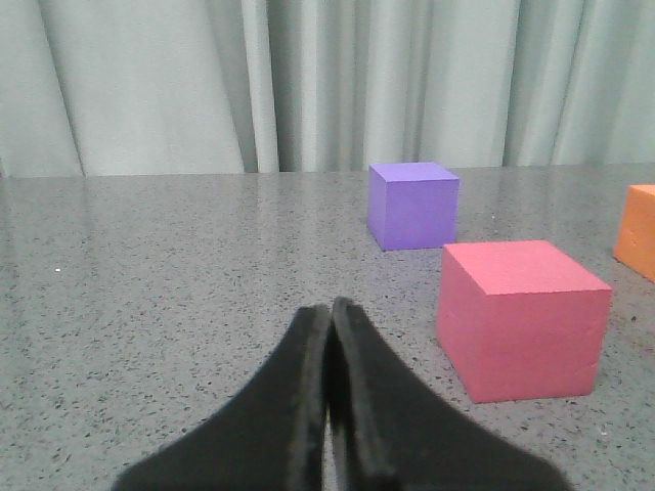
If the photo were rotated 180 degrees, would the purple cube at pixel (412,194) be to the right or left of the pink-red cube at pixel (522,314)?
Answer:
Right
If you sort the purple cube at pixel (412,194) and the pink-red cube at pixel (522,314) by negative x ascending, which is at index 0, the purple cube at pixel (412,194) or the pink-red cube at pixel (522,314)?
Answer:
The pink-red cube
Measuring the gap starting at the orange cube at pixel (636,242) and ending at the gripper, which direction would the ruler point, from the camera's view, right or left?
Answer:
Left
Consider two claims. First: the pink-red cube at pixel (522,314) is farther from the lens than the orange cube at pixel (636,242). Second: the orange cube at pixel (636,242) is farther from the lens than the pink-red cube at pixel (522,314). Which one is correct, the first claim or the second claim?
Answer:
The second claim
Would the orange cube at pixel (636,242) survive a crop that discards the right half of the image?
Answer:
No
